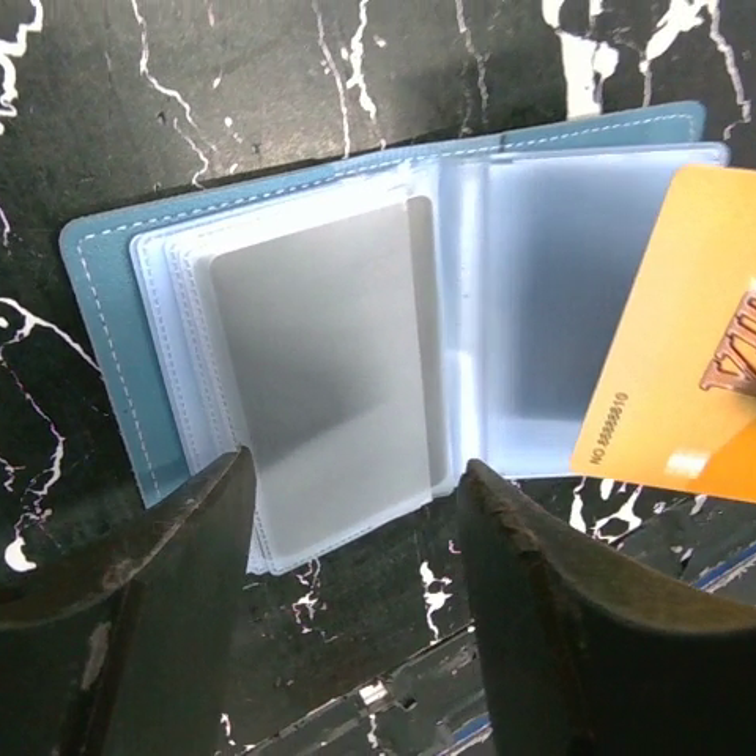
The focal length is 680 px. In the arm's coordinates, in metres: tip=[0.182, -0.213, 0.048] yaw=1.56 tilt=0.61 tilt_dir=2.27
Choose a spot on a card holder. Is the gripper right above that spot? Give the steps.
Card holder: pixel (144, 284)
Spot straight below the gripper: (308, 418)
Error right in the picture ≈ -0.033 m
Error up in the picture ≈ 0.040 m
Picture right, in the arm's axes = (cos(yaw), sin(yaw)) = (cos(1.56), sin(1.56)) = (0.011, 1.000)
Picture up, in the arm's axes = (-sin(yaw), cos(yaw)) = (-1.000, 0.011)
Move = error right × picture right + error up × picture up = -0.033 × (0.011, 1.000) + 0.040 × (-1.000, 0.011) = (-0.040, -0.033) m
Goal = tip + move = (0.182, -0.213) + (-0.040, -0.033) = (0.142, -0.246) m
Length of the move = √((-0.040)² + (-0.033)²) = 0.052 m
Lined up (within 0.02 m)? 0.052 ≥ 0.02, so no
